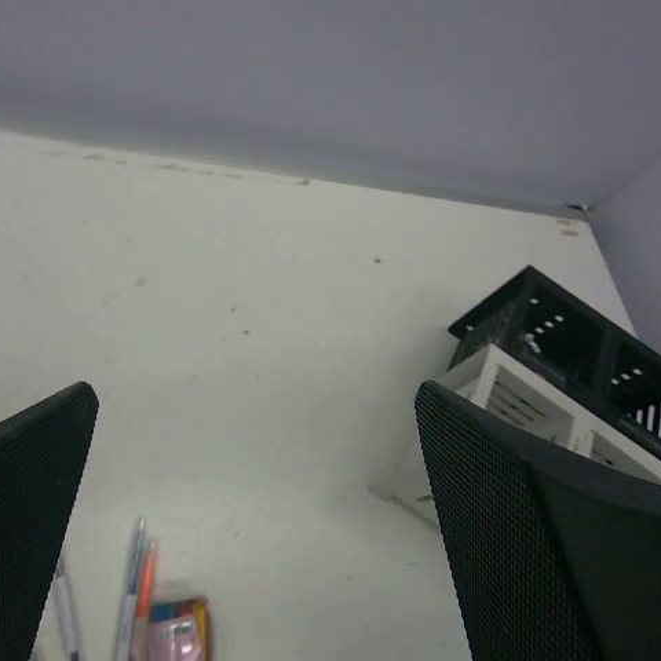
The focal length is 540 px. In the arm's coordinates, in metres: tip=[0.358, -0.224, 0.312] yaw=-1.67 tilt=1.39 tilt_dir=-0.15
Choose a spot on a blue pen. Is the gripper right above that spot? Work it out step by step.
Blue pen: at (130, 599)
Going straight down, the gripper lands at: (140, 565)
Offset right in the picture: about -0.005 m
Offset up in the picture: about -0.024 m
Picture right, in the arm's axes = (cos(yaw), sin(yaw)) = (cos(-1.67), sin(-1.67)) = (-0.099, -0.995)
Picture up, in the arm's axes = (-sin(yaw), cos(yaw)) = (0.995, -0.099)
Move = offset right * picture right + offset up * picture up = -0.005 * (-0.099, -0.995) + (-0.024) * (0.995, -0.099) = (-0.023, 0.007) m
Target = tip + move = (0.358, -0.224) + (-0.023, 0.007) = (0.335, -0.217) m
Distance to move = sqrt((-0.023)^2 + 0.007^2) = 0.024 m
Lined up (within 0.02 m)? 0.024 >= 0.02, so no
